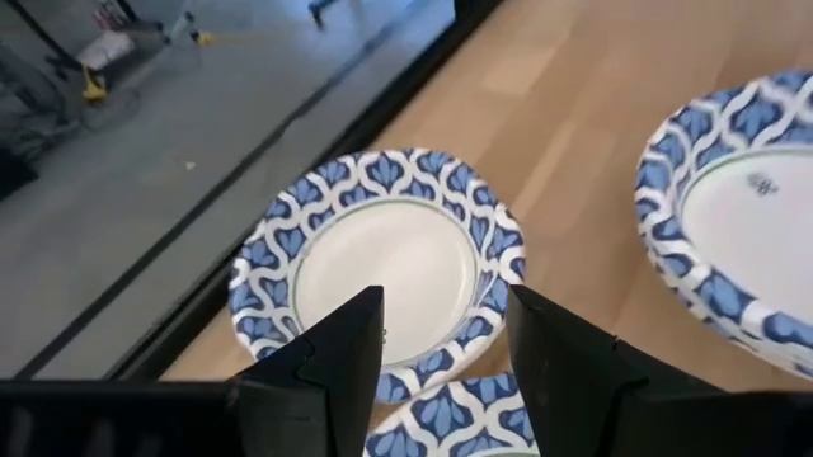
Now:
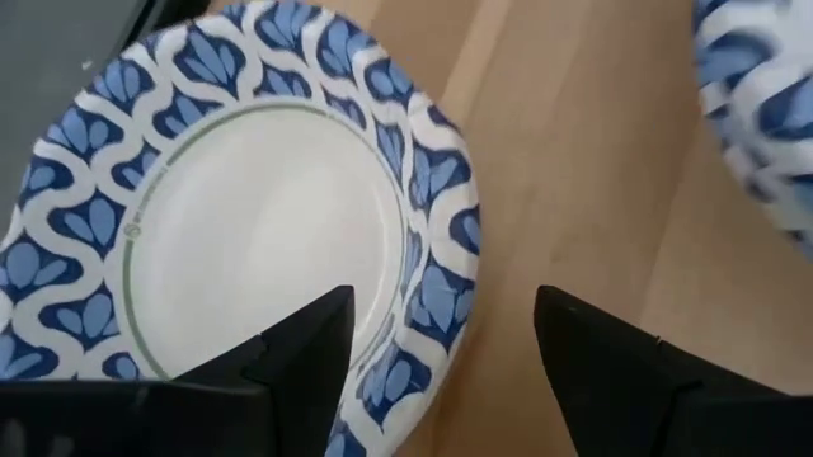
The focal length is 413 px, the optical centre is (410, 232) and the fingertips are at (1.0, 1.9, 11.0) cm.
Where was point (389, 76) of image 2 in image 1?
[487, 193]
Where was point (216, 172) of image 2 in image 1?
[364, 230]
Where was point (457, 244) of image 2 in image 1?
[513, 271]
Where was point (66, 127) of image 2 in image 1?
[299, 188]
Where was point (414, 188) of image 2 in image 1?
[491, 249]
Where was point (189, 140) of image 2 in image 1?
[352, 210]
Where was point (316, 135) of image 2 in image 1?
[430, 221]
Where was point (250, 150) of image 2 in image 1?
[388, 222]
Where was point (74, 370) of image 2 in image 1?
[270, 315]
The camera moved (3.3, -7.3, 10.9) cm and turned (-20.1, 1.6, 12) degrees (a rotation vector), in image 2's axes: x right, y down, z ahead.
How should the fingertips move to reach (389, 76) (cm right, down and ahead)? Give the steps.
Same point in image 1: (487, 193)
Lens distortion: small
Corrected for the turn = (487, 193) rotated by (20.1, -1.6, -12) degrees = (456, 20)
Shift in x = 456 − 389 = 67 px
Pixels from centre = 456 − 410 = 46 px
Depth = (focal length × move right − pixels from centre × move ahead) / shift = (413 × 3.3 − 46 × 10.9) / 67 = (1362.9 − 501.4) / 67 = 861.5 / 67 = 12.9 cm
Right of the camera = (x − centre x) × depth / focal length = (389 − 410) × 12.9 / 413 = -0.7 cm
Down from the camera = (y − centre y) × depth / focal length = (76 − 232) × 12.9 / 413 = -4.9 cm
From the fingertips = (right, down, depth) − fingertips = (-0.7, -4.9, 12.9) − (1.0, 1.9, 11.0) = (-1.7, -6.8, 1.9) cm
Between the fingers? no
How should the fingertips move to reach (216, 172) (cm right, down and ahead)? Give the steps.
Same point in image 1: (364, 230)
Lens distortion: small
Corrected for the turn = (364, 230) rotated by (20.1, -1.6, -12) degrees = (334, 91)
Shift in x = 334 − 216 = 118 px
Pixels from centre = 334 − 410 = -76 px
Depth = (focal length × move right − pixels from centre × move ahead) / shift = (413 × 3.3 − (-76) × 10.9) / 118 = (1362.9 − (-828.4)) / 118 = 2191.3 / 118 = 18.6 cm
Right of the camera = (x − centre x) × depth / focal length = (216 − 410) × 18.6 / 413 = -8.7 cm
Down from the camera = (y − centre y) × depth / focal length = (172 − 232) × 18.6 / 413 = -2.7 cm
From the fingertips = (right, down, depth) − fingertips = (-8.7, -2.7, 18.6) − (1.0, 1.9, 11.0) = (-9.7, -4.6, 7.6) cm
Between the fingers? no
